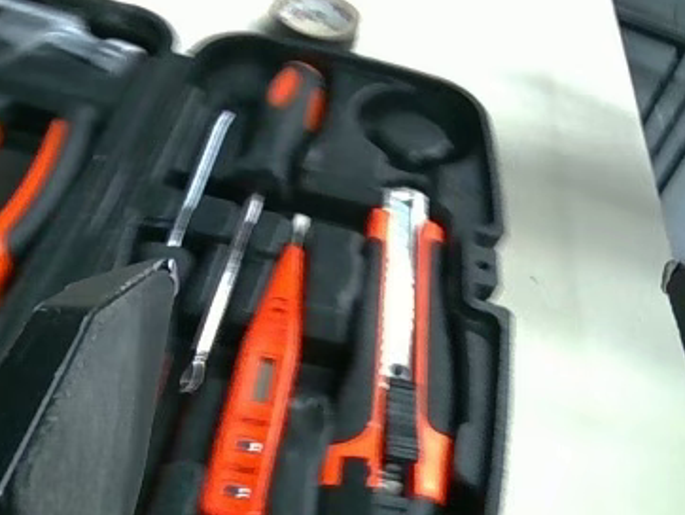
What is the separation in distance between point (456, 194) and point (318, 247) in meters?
0.07

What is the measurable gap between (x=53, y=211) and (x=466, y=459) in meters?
0.16

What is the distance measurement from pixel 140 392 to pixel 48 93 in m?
0.24

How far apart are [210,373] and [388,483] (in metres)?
0.07

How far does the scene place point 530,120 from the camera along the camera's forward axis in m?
0.40

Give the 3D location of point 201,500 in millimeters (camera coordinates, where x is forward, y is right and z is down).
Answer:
(203, -38, 66)

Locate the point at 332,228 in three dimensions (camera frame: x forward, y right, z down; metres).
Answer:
(0.282, -0.004, -0.011)

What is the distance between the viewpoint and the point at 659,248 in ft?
1.14

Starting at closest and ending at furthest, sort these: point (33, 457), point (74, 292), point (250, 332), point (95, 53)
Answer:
point (33, 457) → point (74, 292) → point (250, 332) → point (95, 53)

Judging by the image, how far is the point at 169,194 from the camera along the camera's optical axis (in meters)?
0.27

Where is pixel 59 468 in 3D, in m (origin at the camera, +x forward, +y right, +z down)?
(0.067, -0.025, 0.019)

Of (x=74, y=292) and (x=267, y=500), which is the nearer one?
(x=74, y=292)

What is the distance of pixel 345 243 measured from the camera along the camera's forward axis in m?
0.28

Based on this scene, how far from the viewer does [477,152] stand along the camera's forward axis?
335 millimetres

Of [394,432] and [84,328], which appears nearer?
[84,328]

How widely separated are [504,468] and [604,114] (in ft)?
0.86

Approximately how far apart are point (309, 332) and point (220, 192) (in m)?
0.08

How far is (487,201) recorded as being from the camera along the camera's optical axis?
311mm

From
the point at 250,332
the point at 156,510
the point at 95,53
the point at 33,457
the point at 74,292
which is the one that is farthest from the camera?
the point at 95,53

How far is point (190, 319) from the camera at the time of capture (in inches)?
9.60

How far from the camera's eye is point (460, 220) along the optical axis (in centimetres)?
29.9

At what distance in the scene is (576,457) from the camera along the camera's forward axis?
0.842 feet

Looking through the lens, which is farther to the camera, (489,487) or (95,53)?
(95,53)
